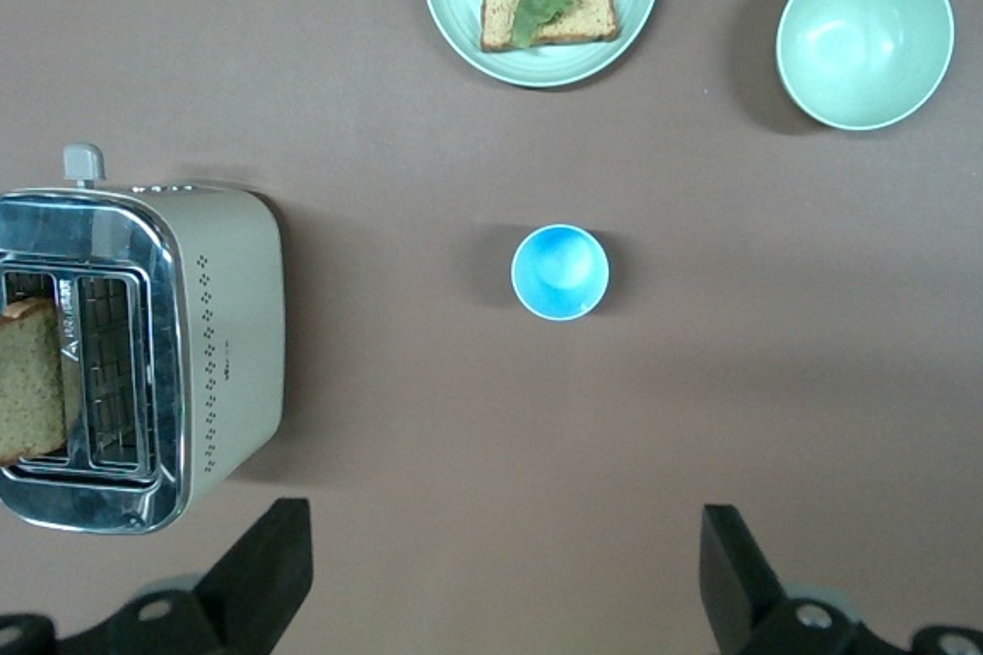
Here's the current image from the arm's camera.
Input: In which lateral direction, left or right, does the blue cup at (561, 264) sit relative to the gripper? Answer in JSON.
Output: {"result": "right"}
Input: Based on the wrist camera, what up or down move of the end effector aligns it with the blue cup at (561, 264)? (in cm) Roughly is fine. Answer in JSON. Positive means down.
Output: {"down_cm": -5}
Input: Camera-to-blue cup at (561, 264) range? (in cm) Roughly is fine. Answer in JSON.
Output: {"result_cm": 60}
